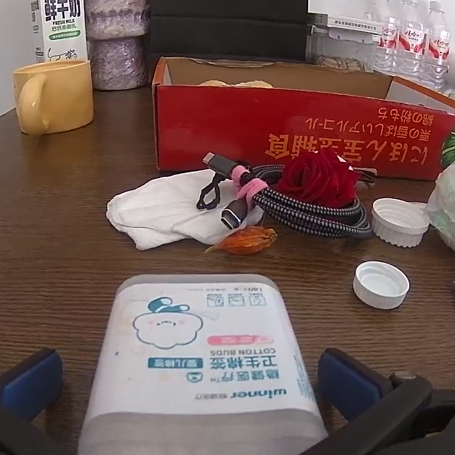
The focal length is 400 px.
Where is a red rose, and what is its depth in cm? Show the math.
Pixel: (323, 178)
Edges: (287, 163), (355, 190)
Size in pixels = sqrt((355 - 287)^2 + (190 - 163)^2) = 73 px
Real size ≈ 4.6 cm
Depth = focal length * real size / size in pixels = 400 * 4.6 / 73 = 25.2 cm
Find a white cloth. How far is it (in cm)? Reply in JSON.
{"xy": [158, 212], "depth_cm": 24.4}
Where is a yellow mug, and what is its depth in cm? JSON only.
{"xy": [53, 93], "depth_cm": 40.6}
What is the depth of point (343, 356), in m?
0.124
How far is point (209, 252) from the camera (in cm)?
22.9
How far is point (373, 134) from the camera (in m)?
0.303
